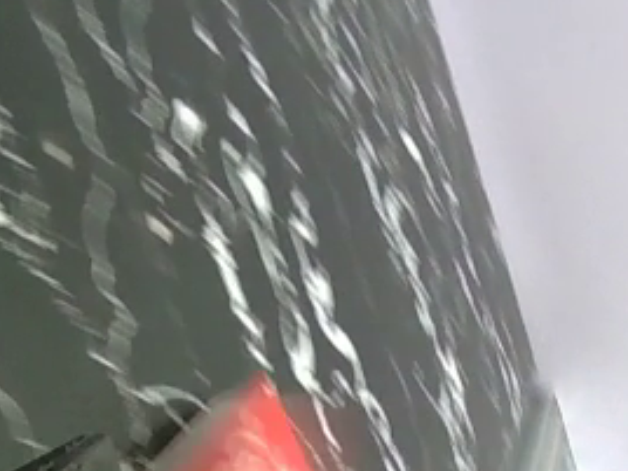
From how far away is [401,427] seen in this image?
18.53 inches

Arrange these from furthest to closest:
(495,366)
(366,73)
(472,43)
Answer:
(472,43) → (495,366) → (366,73)

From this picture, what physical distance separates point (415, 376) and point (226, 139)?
0.201m

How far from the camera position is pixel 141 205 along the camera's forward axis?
1.012 ft

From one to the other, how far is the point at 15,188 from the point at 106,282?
0.131 ft

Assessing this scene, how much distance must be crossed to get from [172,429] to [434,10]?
570mm

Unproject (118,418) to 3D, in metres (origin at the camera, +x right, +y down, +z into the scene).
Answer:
(-0.056, 0.053, 0.266)

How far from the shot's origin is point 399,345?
1.635 ft

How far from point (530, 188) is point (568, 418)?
225 millimetres

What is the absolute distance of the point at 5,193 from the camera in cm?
25.2

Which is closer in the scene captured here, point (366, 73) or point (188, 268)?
point (188, 268)

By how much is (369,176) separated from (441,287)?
0.112m

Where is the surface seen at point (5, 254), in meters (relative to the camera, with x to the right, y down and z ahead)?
(-0.079, 0.005, 0.245)

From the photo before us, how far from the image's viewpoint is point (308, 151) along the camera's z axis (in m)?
0.449

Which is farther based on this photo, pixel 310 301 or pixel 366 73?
pixel 366 73

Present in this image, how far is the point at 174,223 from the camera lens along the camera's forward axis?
323 mm

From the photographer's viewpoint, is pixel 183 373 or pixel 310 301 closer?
pixel 183 373

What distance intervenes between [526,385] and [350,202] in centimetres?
34.6

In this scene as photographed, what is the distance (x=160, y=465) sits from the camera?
0.266 meters

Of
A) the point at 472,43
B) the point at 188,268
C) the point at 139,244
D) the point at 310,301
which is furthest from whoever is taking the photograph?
the point at 472,43

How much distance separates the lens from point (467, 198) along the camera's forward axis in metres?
0.727

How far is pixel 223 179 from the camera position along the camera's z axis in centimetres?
36.4

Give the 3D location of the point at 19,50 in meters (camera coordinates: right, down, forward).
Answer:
(-0.082, -0.051, 0.274)
